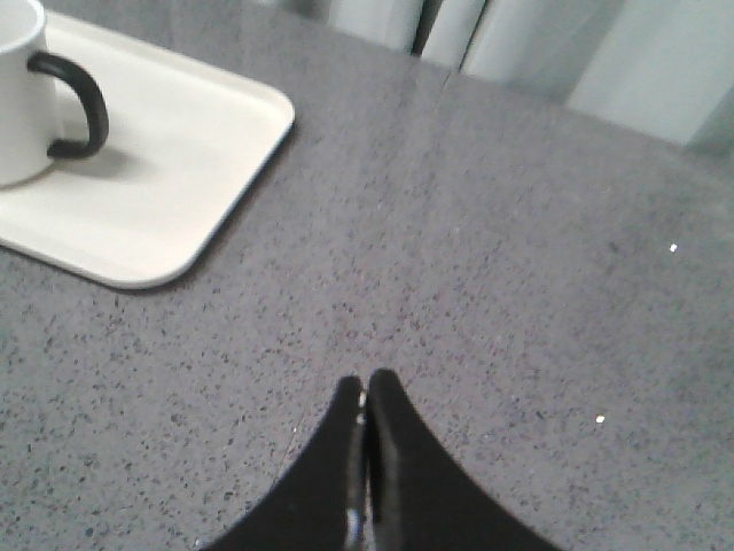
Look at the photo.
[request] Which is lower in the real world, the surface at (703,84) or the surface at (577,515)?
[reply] the surface at (577,515)
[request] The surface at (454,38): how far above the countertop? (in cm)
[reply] 2.8 centimeters
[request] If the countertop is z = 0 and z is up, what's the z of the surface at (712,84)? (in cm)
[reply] 6.1 centimeters
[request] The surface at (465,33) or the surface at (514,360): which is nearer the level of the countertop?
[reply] the surface at (514,360)
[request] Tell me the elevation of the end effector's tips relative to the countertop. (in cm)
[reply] 15.6 centimeters
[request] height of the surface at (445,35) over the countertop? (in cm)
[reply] 2.8 centimeters
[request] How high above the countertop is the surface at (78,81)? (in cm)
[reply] 7.2 centimeters
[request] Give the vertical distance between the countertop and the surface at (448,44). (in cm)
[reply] 2.1 centimeters
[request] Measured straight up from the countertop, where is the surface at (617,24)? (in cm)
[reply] 7.8 centimeters
